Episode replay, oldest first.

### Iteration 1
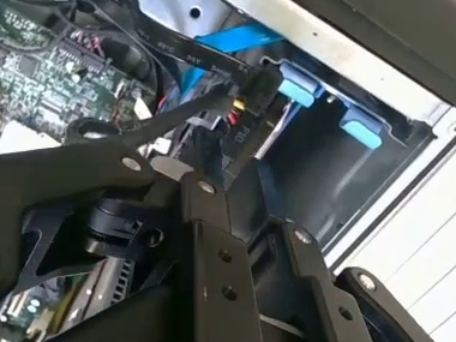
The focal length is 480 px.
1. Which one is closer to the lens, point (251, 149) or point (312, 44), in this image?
point (312, 44)
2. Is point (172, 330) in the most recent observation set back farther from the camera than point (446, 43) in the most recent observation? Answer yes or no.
no
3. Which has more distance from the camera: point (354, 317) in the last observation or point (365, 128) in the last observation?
point (365, 128) in the last observation

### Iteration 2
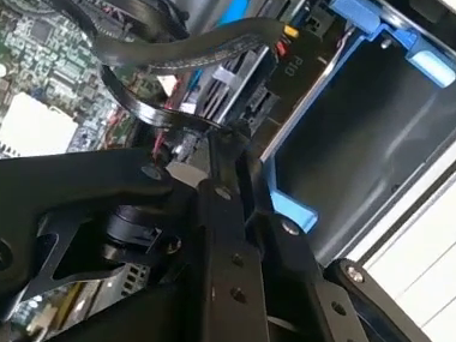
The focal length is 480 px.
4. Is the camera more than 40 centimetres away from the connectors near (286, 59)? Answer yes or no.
no
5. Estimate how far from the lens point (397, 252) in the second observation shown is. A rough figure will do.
38 centimetres
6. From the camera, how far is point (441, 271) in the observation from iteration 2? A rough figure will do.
38 centimetres

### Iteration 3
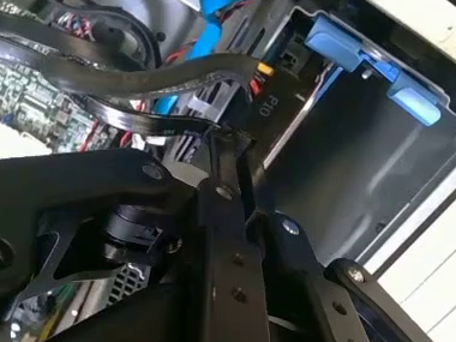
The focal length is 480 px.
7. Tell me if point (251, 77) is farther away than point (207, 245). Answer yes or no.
yes
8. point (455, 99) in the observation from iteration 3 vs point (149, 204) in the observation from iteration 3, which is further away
point (455, 99) in the observation from iteration 3
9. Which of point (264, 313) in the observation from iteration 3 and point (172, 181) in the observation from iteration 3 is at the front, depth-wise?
point (264, 313) in the observation from iteration 3
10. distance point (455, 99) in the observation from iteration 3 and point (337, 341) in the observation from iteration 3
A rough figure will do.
10 centimetres
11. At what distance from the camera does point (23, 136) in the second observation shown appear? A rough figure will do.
32 centimetres
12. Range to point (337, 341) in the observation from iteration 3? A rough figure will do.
8 centimetres
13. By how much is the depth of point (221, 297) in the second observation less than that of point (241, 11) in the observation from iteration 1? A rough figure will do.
7 centimetres
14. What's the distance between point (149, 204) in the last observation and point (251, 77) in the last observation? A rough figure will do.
6 centimetres
